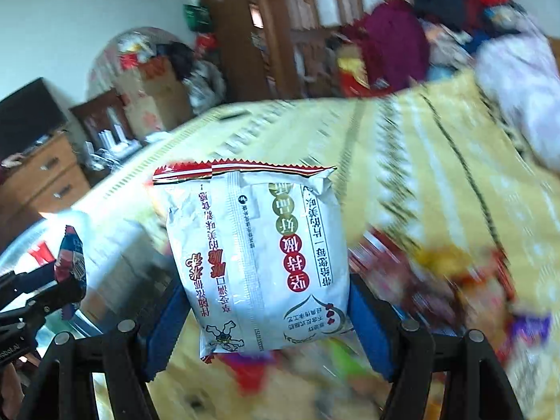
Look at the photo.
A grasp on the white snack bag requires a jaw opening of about 7 cm.
